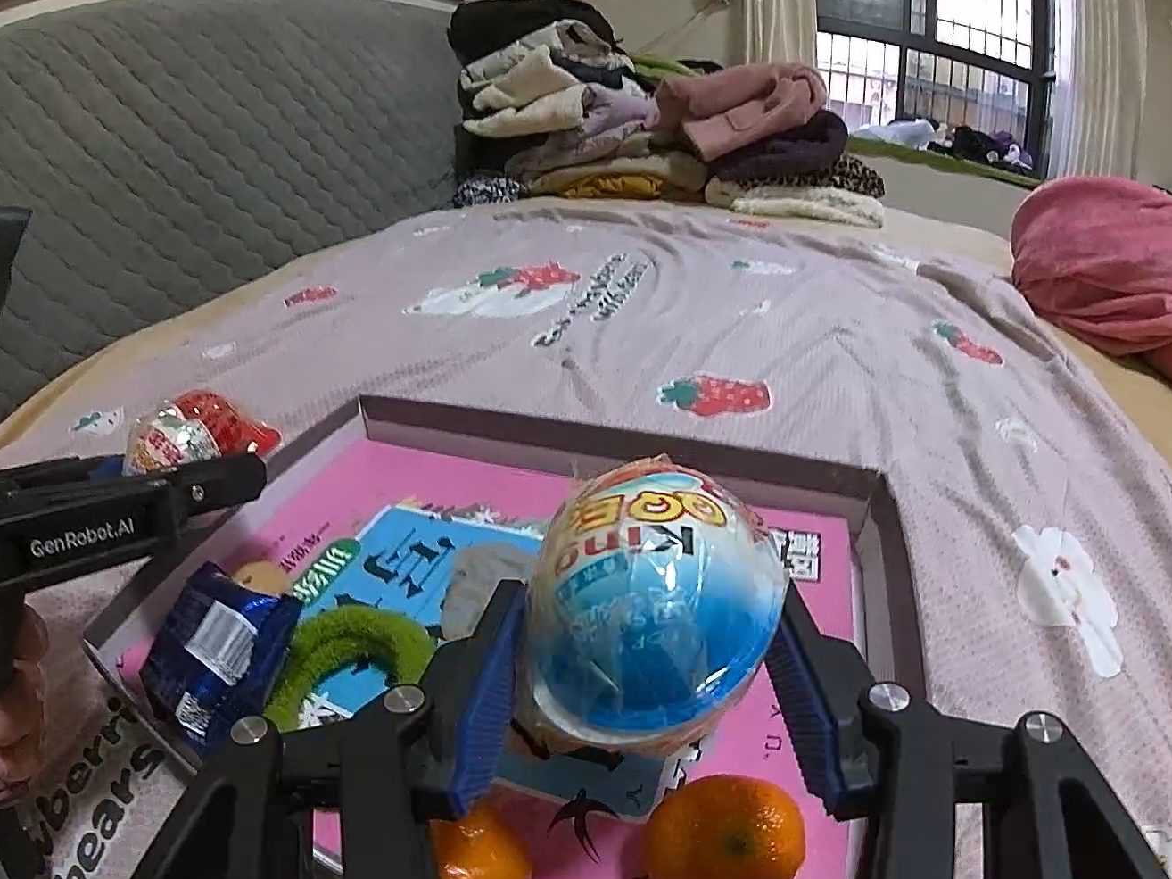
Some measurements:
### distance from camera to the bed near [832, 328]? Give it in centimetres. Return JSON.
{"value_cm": 46}

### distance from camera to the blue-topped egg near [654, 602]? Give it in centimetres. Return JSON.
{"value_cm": 9}

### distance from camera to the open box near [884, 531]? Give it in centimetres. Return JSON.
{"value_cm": 23}

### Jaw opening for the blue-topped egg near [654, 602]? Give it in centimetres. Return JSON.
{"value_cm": 5}

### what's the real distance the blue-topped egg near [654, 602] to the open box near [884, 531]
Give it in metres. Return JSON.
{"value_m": 0.17}

